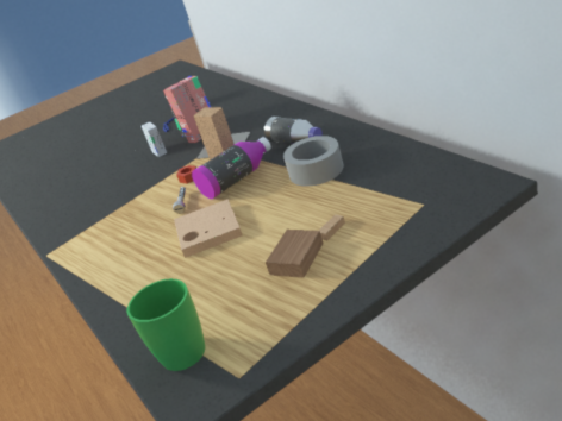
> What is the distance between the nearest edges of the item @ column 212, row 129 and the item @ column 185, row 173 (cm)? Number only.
3.2
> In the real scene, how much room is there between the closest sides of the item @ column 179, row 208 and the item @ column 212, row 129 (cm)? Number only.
9.4
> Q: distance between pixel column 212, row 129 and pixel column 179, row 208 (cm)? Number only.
17.9
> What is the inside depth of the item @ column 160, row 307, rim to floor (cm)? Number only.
10.0
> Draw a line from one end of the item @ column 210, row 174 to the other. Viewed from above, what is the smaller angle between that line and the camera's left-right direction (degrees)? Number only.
42
